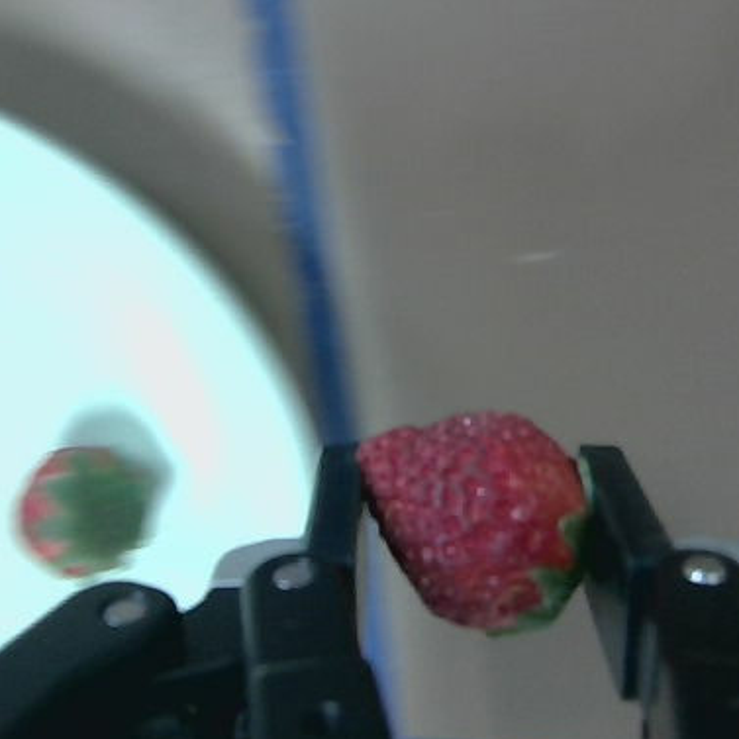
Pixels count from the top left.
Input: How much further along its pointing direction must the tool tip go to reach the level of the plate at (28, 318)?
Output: ~5.7 cm
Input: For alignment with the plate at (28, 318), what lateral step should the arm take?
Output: left: 10.1 cm
